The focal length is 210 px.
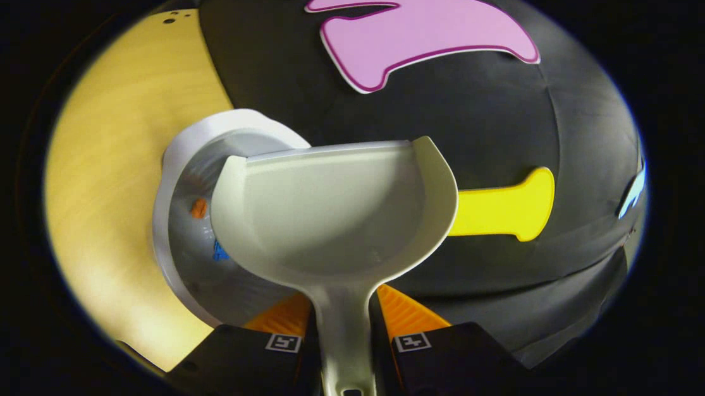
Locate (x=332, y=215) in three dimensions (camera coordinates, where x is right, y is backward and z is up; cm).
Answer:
(-1.6, -16.3, -1.6)

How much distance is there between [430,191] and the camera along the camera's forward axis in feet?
0.55

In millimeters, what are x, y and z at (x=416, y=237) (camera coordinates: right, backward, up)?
(51, -152, -35)

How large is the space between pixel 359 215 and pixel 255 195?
96mm

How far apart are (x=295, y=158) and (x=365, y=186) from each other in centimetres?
7.3

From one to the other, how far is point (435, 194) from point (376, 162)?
0.06 m

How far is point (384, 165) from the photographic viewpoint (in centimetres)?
18.1

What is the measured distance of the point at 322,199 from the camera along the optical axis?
0.556 feet

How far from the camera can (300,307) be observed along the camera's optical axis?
92 millimetres

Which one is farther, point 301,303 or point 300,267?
point 300,267

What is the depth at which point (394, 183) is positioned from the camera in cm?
17.4

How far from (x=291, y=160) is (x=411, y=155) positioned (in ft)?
0.38

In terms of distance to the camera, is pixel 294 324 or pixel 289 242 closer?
pixel 294 324

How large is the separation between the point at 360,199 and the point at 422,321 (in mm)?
117

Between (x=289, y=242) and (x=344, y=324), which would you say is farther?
(x=289, y=242)

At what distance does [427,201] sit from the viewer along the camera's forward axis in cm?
16.6

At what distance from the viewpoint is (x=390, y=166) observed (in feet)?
0.59

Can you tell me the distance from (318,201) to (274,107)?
31.4 cm

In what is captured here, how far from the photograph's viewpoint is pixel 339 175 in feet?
0.59

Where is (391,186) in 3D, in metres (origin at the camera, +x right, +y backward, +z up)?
(0.034, -0.173, 0.012)

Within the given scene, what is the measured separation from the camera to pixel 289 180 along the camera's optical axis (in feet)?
0.58
